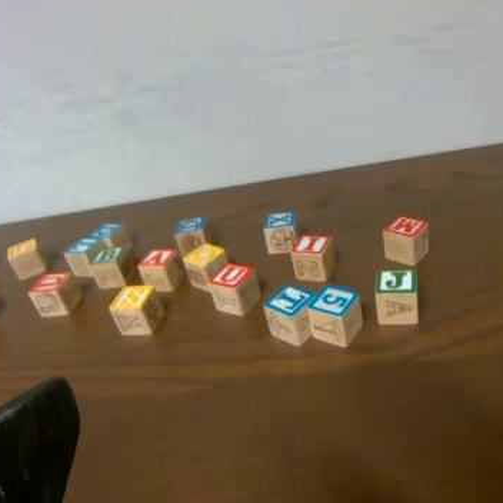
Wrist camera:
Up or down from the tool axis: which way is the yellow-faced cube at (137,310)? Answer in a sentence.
In the gripper's own frame, pointing straight at the yellow-faced cube at (137,310) requires the gripper to move down.
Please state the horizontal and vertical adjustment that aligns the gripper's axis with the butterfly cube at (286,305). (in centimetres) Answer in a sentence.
The in-plane displacement from the gripper axis to the butterfly cube at (286,305) amounts to 1.1 centimetres left and 11.3 centimetres down.
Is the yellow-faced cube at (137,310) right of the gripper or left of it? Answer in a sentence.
Aligning the TCP with the yellow-faced cube at (137,310) requires a shift to the left.
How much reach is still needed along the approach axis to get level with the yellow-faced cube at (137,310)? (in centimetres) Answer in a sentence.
In the gripper's forward direction, the gap from the tips to the yellow-faced cube at (137,310) measures 24.5 centimetres.
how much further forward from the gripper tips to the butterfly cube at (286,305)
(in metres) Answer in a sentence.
Ignoring sideways offset, the butterfly cube at (286,305) is ahead of the fingertips along the tool axis by 0.222 metres.
